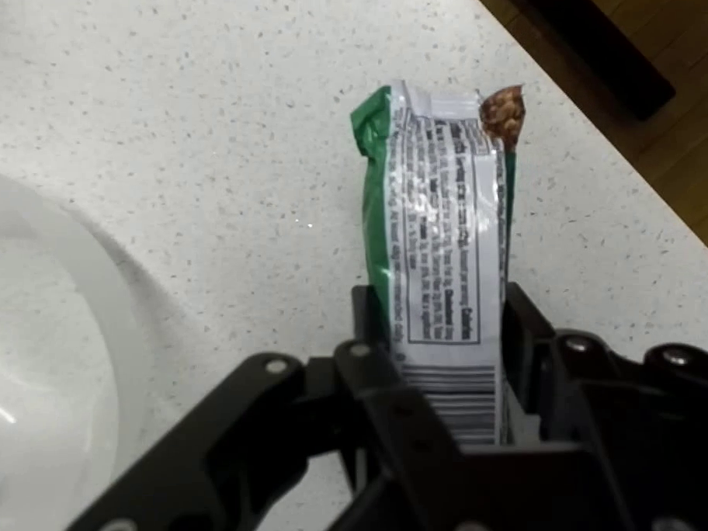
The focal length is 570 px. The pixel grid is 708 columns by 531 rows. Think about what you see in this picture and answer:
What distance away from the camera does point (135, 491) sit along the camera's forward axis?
0.085 metres

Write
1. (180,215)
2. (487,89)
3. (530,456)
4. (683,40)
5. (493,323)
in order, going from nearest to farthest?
(530,456) < (493,323) < (487,89) < (180,215) < (683,40)

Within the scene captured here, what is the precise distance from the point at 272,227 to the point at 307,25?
0.101 metres

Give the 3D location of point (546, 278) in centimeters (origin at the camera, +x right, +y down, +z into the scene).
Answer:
(9.7, 0.6, 28.8)

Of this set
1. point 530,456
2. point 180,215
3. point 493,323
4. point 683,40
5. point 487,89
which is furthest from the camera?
point 683,40

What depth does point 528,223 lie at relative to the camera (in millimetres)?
284

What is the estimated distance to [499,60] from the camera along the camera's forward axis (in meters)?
0.270

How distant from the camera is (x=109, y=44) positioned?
0.282 metres

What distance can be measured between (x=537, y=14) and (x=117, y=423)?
1.066 metres

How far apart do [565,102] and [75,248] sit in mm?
239

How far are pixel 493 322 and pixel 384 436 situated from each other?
7.5 cm

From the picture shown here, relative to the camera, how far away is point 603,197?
0.278 m

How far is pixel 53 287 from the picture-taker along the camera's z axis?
1.023 ft

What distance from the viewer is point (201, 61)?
0.281 metres

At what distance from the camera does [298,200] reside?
0.291 m

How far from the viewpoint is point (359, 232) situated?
0.956 feet

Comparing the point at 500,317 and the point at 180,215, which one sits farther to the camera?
the point at 180,215

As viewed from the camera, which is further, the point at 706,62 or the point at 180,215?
the point at 706,62

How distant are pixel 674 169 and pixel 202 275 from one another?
1.060m

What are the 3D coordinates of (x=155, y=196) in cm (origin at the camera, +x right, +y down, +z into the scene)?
(-10.5, -3.6, 29.6)

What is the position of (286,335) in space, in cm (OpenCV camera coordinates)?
(-3.7, 3.8, 30.6)

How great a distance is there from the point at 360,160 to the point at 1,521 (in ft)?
0.943

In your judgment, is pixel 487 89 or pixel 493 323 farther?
pixel 487 89
